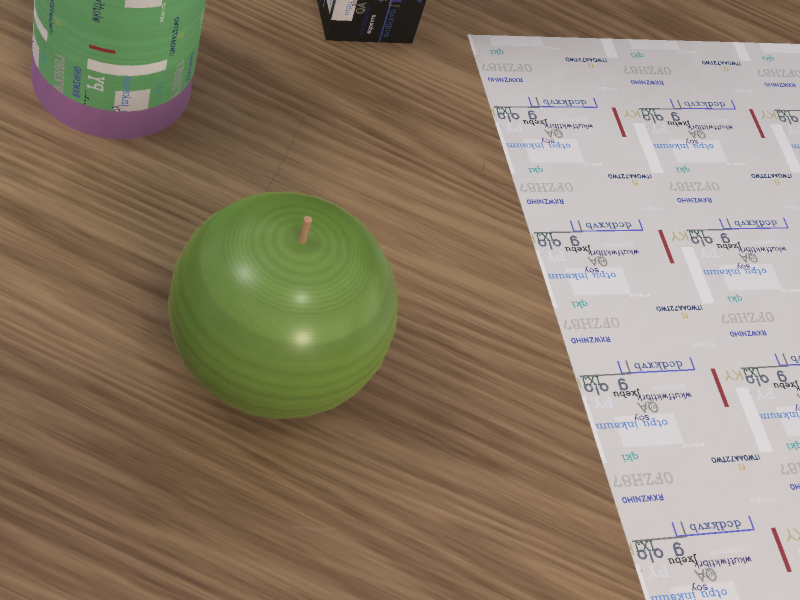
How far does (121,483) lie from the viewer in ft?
1.479

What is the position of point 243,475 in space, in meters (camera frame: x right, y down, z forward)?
(-0.050, 0.056, 0.462)

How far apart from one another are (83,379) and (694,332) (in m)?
0.227

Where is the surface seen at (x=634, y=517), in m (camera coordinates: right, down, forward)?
(0.079, 0.074, 0.487)

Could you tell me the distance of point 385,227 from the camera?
0.538 meters

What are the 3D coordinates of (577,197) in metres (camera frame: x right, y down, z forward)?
(0.070, -0.041, 0.570)

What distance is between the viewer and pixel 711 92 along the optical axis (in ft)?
2.057

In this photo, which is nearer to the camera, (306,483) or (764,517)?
(306,483)

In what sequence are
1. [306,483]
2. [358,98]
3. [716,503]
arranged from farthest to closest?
[358,98] → [716,503] → [306,483]

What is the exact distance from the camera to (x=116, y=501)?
44.7 cm

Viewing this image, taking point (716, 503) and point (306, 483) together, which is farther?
point (716, 503)

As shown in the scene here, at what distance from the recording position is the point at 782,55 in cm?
65.3

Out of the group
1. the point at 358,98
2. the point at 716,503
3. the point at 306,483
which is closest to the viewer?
the point at 306,483

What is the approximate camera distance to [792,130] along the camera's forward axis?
0.624 metres

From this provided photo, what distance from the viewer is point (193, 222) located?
0.519 metres

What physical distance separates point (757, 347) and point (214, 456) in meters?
0.214

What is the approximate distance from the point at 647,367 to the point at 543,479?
68mm

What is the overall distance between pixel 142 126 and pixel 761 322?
247mm

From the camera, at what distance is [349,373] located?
44.3cm

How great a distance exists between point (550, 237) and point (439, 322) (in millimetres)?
66

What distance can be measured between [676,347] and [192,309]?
0.194 m

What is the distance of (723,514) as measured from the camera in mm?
496

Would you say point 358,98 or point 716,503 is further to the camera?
point 358,98
